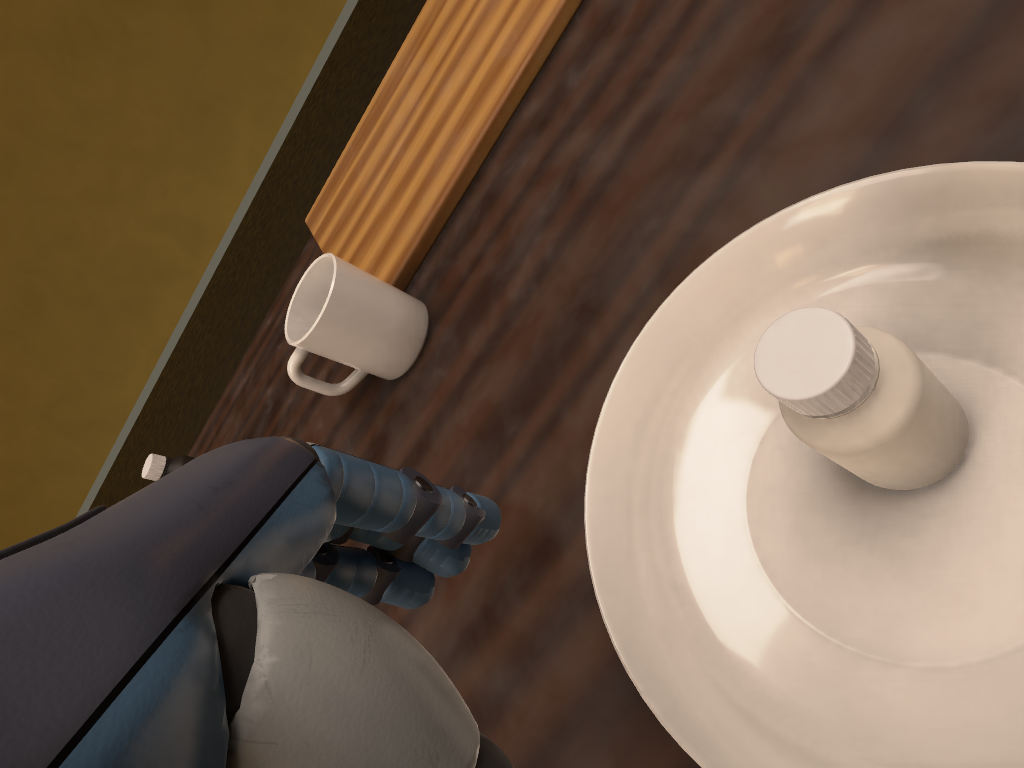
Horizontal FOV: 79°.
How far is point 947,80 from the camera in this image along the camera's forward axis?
0.28 metres

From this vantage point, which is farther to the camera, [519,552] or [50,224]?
[50,224]

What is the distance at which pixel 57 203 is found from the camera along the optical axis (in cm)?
496.8

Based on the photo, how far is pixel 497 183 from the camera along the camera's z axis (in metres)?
0.54

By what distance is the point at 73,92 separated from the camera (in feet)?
15.31

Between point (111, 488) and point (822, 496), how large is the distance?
6526 millimetres

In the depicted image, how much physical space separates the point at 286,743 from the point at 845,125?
1.150 ft

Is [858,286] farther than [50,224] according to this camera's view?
No

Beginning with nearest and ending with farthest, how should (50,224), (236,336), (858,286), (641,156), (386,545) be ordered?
(386,545) → (858,286) → (641,156) → (236,336) → (50,224)

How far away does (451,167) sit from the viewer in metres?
0.58

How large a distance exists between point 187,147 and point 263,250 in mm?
1506

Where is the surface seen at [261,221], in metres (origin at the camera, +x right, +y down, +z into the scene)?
(-1.917, -1.244, 4.784)

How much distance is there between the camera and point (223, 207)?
216.31 inches

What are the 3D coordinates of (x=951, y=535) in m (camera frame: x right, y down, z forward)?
(0.153, 0.053, 0.218)

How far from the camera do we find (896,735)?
0.667 feet

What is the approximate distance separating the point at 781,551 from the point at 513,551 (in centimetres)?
16.8

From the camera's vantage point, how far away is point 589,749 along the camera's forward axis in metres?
0.30

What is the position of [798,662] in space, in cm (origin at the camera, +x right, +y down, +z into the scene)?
(10.8, 10.5, 23.5)

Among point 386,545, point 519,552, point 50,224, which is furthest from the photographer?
point 50,224

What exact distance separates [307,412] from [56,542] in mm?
631

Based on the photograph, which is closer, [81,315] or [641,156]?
[641,156]

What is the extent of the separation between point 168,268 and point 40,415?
5.995 feet

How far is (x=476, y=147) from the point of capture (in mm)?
559
